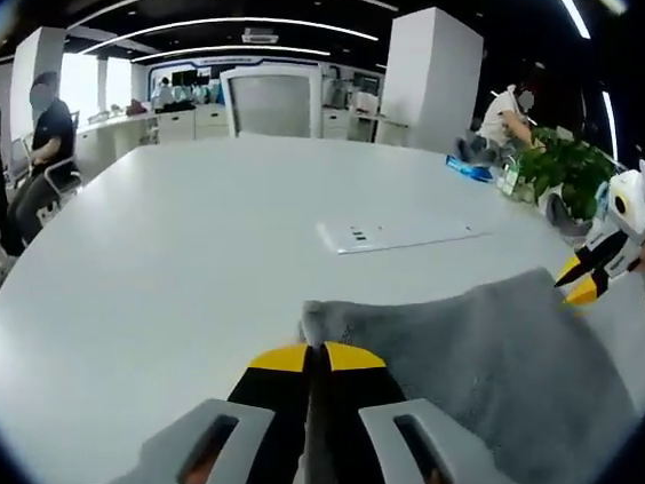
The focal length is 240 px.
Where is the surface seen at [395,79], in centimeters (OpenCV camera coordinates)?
(112.5, -250.5, 302.1)

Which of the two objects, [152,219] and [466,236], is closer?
[152,219]

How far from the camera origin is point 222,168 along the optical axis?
425 mm

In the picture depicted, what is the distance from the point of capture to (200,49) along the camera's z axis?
3.948 meters

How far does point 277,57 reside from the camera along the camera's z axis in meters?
4.665

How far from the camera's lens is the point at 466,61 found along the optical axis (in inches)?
89.96

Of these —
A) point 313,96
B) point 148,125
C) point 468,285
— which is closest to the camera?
point 468,285

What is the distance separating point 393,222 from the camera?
0.321m

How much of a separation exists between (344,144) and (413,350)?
0.704m

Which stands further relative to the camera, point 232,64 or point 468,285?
point 232,64

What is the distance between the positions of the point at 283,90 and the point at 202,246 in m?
0.802

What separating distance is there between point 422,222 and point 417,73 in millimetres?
3333

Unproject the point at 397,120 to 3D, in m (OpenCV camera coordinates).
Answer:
(1.093, -1.760, 3.103)

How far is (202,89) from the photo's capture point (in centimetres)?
410.7

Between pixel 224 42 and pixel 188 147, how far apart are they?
6069 millimetres

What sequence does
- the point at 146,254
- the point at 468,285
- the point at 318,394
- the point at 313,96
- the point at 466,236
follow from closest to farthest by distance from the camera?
1. the point at 318,394
2. the point at 146,254
3. the point at 468,285
4. the point at 466,236
5. the point at 313,96

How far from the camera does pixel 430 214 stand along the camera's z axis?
0.360 meters

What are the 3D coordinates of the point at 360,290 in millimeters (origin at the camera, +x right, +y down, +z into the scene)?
(33, 42, 207)

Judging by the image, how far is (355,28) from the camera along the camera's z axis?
362.6 centimetres

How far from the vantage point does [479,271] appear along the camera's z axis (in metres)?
0.246

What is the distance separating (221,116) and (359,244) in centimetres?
231.3

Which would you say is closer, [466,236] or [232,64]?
[466,236]

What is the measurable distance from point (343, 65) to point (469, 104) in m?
3.723
